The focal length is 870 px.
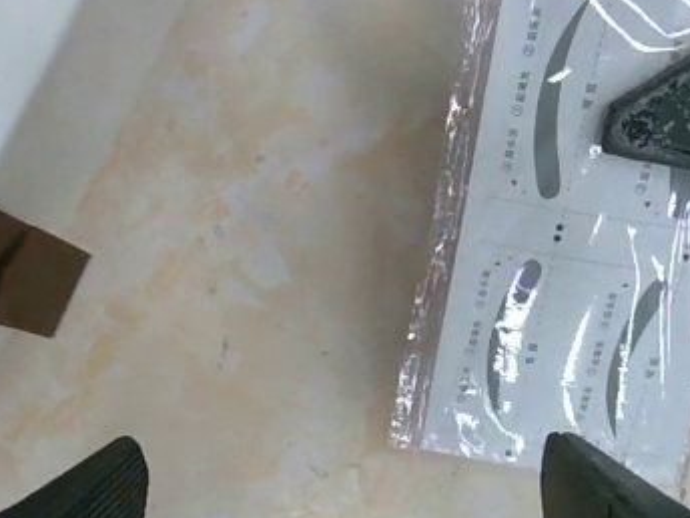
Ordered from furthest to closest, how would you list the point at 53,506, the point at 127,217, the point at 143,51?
the point at 127,217 > the point at 143,51 > the point at 53,506

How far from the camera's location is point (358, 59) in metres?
0.305

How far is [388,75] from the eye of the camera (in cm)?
30.6

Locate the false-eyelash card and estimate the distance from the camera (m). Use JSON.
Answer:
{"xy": [572, 324], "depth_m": 0.240}

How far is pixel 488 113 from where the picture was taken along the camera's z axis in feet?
0.754

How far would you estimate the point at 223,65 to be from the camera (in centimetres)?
29.9

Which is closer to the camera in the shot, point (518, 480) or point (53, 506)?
point (53, 506)

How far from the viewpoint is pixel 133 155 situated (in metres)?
0.293

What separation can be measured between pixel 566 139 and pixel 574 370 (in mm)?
64

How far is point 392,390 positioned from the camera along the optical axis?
295 millimetres

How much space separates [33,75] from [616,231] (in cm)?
15.5

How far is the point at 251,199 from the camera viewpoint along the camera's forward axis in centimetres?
29.6

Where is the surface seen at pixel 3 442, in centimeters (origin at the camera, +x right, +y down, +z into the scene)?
(-11.2, 6.0, 27.9)

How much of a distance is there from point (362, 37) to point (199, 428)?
0.473 feet

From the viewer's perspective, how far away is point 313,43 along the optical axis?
30.3 centimetres

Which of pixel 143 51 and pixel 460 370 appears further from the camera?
pixel 460 370

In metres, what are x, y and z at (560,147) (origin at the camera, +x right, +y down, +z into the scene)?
(0.056, -0.029, 0.231)
